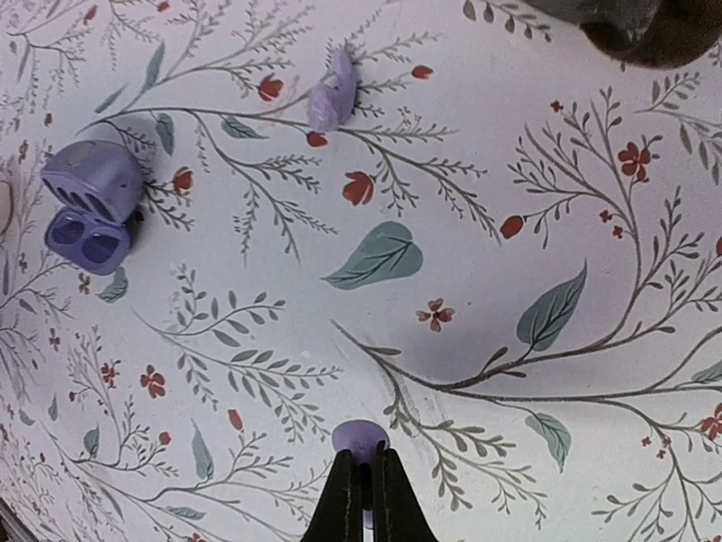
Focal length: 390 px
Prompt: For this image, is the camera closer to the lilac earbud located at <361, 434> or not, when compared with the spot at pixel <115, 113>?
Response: Yes

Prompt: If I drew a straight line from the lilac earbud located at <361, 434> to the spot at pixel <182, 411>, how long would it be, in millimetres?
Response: 103 millimetres

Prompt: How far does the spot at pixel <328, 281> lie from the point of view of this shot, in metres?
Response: 0.133 metres

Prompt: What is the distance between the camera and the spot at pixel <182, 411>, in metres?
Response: 0.153 metres

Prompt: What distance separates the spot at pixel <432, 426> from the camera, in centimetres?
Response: 12.5 centimetres

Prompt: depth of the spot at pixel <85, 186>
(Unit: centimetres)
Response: 12.2 centimetres

